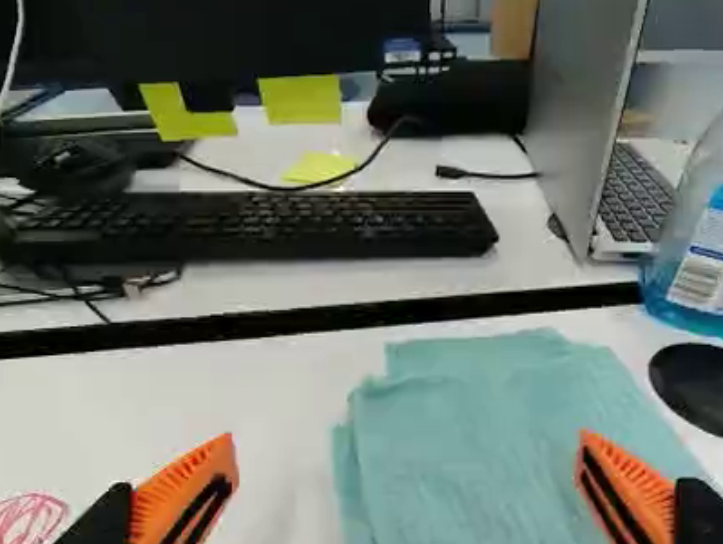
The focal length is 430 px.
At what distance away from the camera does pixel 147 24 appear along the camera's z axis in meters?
0.379

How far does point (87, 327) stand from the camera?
353mm

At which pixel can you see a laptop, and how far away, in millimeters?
(600, 97), 347 millimeters

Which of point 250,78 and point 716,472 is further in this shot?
point 250,78

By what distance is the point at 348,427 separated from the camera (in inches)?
10.22

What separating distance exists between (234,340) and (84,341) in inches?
4.51

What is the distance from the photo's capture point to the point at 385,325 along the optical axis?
1.157 feet

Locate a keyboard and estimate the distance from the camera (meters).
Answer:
(250, 225), 0.421 meters

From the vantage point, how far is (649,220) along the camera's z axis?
1.358 ft

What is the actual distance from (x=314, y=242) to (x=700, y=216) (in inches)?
11.78

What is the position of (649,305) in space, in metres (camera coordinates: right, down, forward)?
(0.233, 0.026, 0.331)

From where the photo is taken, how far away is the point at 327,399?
284 mm

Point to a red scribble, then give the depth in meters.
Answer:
(9, 539), 0.218 meters

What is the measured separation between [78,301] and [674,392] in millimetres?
463

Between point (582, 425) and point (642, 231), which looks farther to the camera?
point (642, 231)

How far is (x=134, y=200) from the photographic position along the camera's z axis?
48.1 centimetres

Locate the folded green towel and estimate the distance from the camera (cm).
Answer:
[520, 532], 18.5 cm

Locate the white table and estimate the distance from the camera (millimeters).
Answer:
(241,372), 311 millimeters

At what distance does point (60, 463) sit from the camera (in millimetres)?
257

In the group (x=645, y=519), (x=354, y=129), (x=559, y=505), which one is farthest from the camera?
(x=354, y=129)

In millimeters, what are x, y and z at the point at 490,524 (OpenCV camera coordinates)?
(62, 123, 189)

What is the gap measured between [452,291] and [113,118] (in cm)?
66.4
